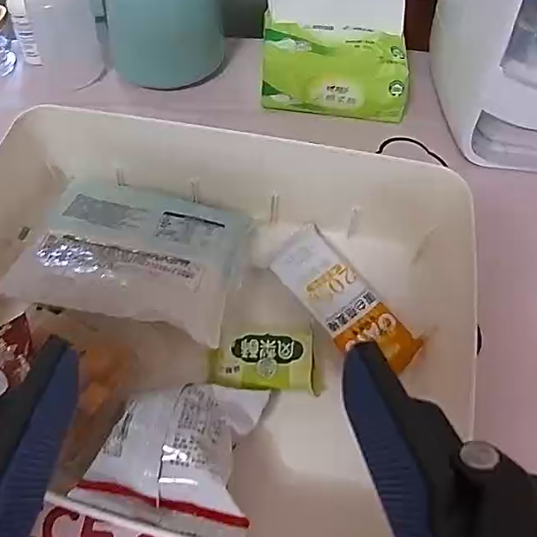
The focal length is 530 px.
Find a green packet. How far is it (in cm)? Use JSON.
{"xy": [253, 360], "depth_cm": 31.8}
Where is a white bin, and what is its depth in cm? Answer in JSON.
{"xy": [398, 219], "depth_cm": 35.7}
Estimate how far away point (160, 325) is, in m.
0.311
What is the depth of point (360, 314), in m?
0.329
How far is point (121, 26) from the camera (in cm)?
44.6
